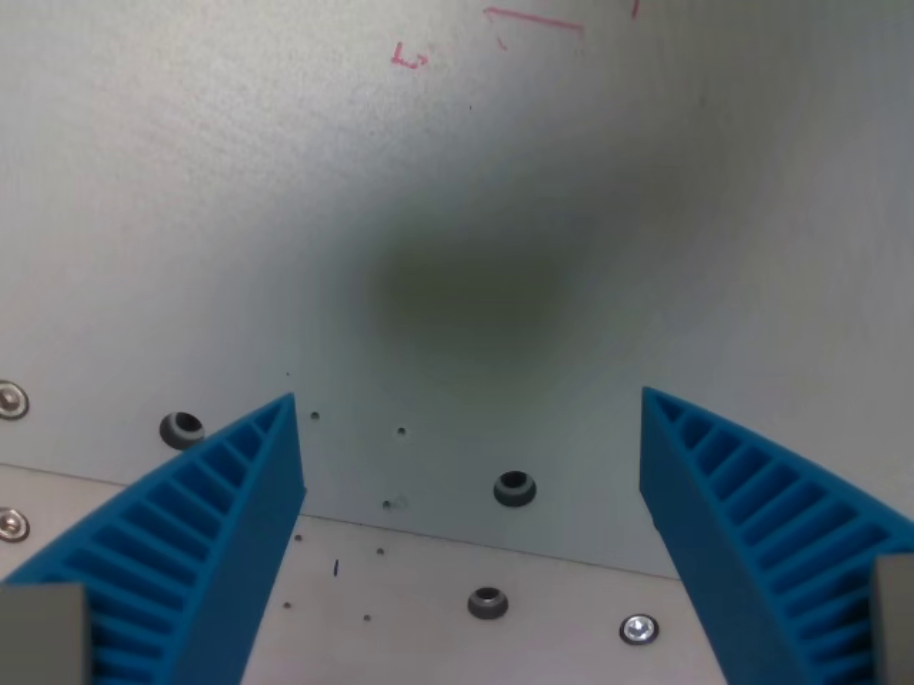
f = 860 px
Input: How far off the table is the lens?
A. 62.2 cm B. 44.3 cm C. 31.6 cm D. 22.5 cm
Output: C
